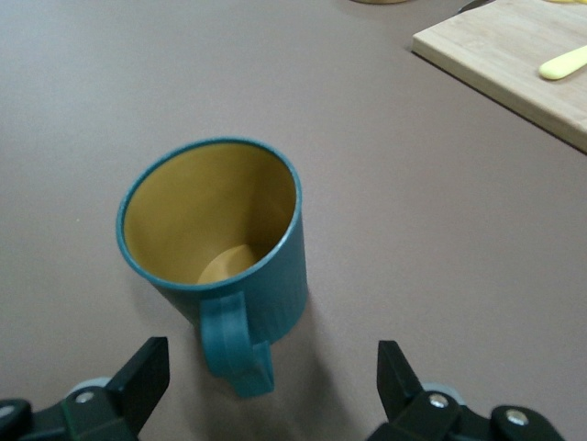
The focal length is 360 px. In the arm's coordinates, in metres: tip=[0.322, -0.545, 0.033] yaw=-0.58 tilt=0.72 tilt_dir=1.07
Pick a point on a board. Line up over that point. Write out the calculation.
Board: at (515, 60)
Spot straight below the gripper: (284, 381)
Error right in the image ≈ 0.217 m
Error up in the image ≈ 0.270 m
Image right, in the arm's axes = (cos(yaw), sin(yaw)) = (cos(-0.58), sin(-0.58)) = (0.836, -0.548)
Image up, in the arm's axes = (-sin(yaw), cos(yaw)) = (0.548, 0.836)
Move = error right * image right + error up * image up = 0.217 * (0.836, -0.548) + 0.270 * (0.548, 0.836) = (0.329, 0.107) m
New position = tip + move = (0.322, -0.545) + (0.329, 0.107) = (0.651, -0.438) m
Length of the move = sqrt(0.329^2 + 0.107^2) = 0.346 m
Lined up before moving (within 0.02 m)? 0.346 >= 0.02, so no
